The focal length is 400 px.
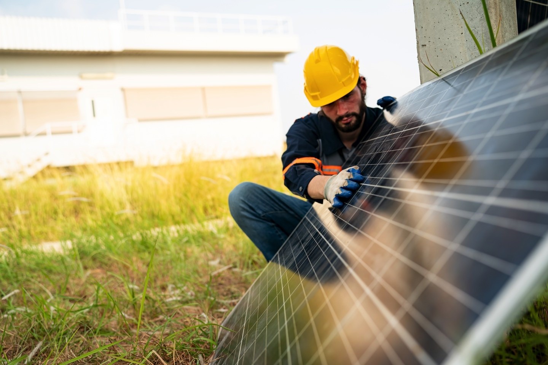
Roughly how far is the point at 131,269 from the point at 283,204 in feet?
5.93

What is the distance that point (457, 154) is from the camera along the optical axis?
824 mm

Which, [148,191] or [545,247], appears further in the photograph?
[148,191]

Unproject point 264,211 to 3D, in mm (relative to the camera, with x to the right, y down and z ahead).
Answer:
(-75, 231, 3229)

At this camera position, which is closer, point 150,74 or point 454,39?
point 454,39

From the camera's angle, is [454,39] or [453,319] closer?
[453,319]

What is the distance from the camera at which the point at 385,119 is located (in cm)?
211

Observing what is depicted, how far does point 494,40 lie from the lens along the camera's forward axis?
1.60 metres

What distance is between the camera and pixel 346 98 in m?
2.85

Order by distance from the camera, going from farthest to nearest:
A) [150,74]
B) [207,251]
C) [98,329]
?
[150,74] → [207,251] → [98,329]

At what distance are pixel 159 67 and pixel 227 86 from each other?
11.6 feet

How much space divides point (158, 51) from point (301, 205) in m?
18.1

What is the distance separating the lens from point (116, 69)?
18.9 metres

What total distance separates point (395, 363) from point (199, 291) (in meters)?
2.71

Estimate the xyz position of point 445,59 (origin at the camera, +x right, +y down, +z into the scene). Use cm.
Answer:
(109, -78, 255)

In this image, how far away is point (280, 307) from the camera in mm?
1211

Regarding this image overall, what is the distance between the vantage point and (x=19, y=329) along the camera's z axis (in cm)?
238

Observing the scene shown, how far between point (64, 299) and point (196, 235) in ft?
5.97

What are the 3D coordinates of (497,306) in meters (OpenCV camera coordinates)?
(0.26, 0.15, 0.48)

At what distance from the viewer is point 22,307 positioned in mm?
2715

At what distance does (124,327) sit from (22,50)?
60.0 feet

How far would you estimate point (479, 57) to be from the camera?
122 cm

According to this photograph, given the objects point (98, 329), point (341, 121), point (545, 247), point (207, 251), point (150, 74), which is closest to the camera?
point (545, 247)
